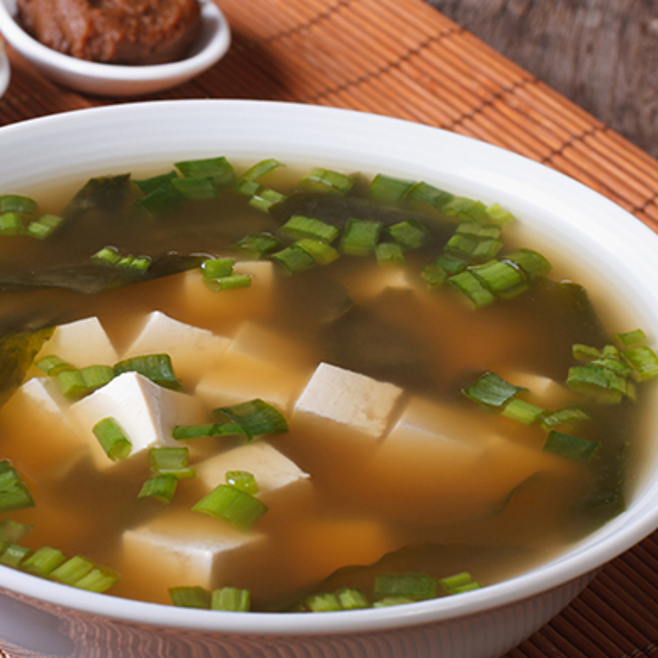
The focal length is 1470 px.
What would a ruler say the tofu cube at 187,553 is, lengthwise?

About 0.9 in.

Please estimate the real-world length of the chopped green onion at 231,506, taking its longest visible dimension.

About 0.4 in.

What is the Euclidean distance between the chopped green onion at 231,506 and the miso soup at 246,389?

About 1.1 in.

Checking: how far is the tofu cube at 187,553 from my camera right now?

About 8.7 in.

